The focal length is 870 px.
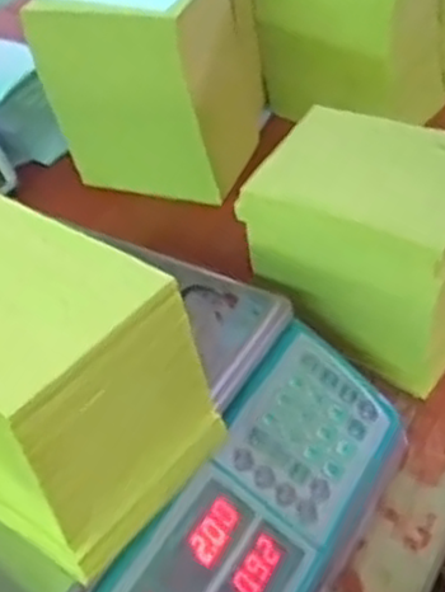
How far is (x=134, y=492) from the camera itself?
0.49 m

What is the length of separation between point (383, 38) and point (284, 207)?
1.043ft

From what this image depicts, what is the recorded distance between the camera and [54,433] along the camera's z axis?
442mm

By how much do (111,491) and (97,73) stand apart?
1.458 feet

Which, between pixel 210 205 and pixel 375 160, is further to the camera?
pixel 210 205

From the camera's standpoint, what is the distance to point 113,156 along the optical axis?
868 millimetres

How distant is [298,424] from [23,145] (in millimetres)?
508

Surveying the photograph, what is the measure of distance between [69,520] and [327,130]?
351 mm

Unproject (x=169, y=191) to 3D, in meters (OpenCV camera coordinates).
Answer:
(-0.053, -0.107, 0.880)

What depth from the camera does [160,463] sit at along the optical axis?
1.637 feet

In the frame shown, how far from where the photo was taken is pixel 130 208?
35.59 inches

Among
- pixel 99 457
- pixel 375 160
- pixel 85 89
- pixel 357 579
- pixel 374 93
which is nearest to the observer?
pixel 99 457

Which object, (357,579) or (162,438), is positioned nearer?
(162,438)

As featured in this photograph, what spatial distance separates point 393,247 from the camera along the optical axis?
0.60m

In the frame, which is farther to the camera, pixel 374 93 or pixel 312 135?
pixel 374 93

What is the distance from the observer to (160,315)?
1.548ft

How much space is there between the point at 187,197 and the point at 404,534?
0.41 metres

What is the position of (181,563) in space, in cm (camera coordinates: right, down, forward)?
(-2.4, 15.3, 52.1)

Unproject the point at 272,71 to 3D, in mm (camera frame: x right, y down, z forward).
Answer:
(54, -242, 921)

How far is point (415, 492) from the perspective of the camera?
0.61m

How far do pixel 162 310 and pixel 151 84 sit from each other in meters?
0.37

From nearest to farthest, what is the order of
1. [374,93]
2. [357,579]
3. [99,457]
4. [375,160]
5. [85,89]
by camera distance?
[99,457] < [357,579] < [375,160] < [85,89] < [374,93]

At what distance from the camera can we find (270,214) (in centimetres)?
63.8
